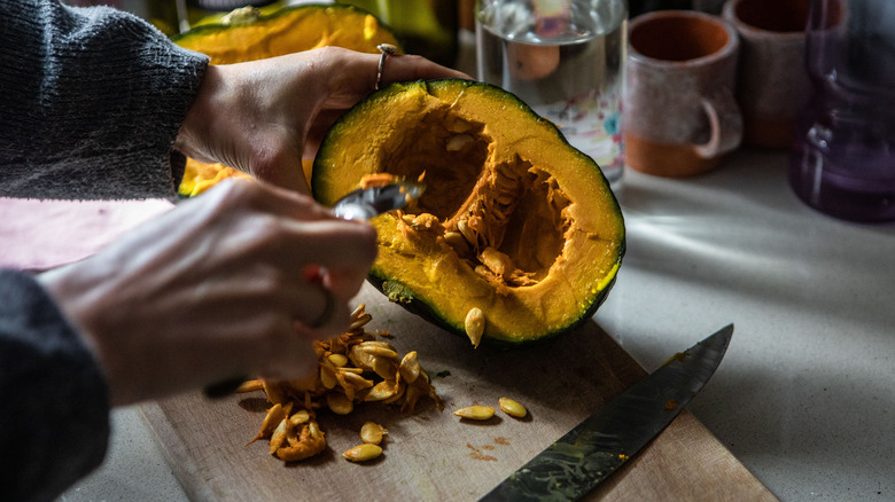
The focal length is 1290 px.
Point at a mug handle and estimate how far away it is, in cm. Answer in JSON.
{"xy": [721, 123], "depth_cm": 84.4}
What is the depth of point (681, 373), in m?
0.675
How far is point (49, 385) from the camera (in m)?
0.494
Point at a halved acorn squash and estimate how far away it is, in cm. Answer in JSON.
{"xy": [479, 210], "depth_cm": 72.0}
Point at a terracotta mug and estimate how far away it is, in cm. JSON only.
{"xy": [681, 93], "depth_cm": 83.8}
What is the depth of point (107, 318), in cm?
51.1
